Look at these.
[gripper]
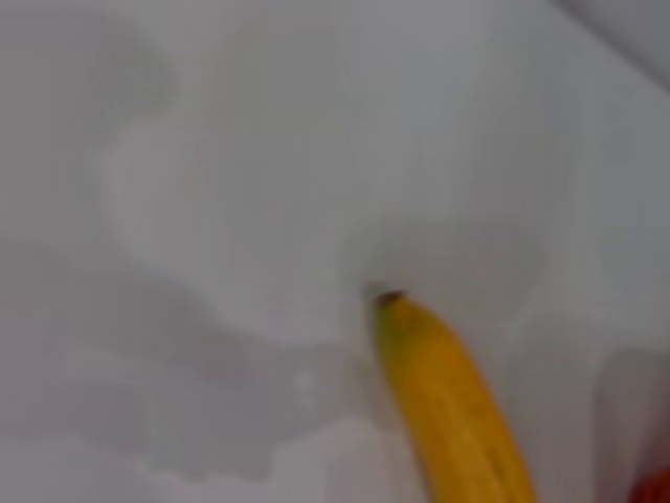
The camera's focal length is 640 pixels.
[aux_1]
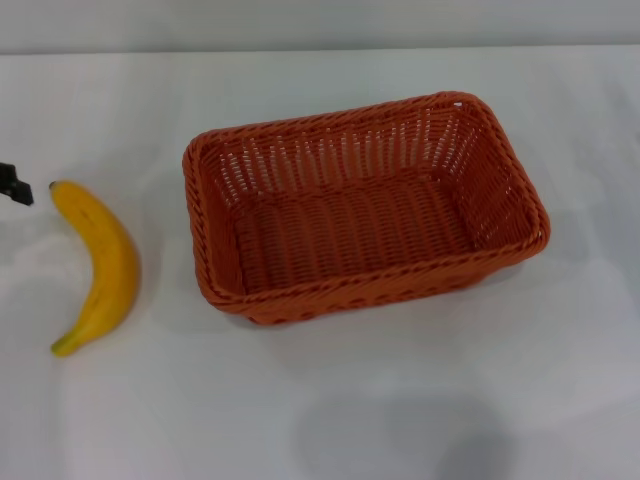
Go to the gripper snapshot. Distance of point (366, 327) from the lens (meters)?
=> 0.264 meters
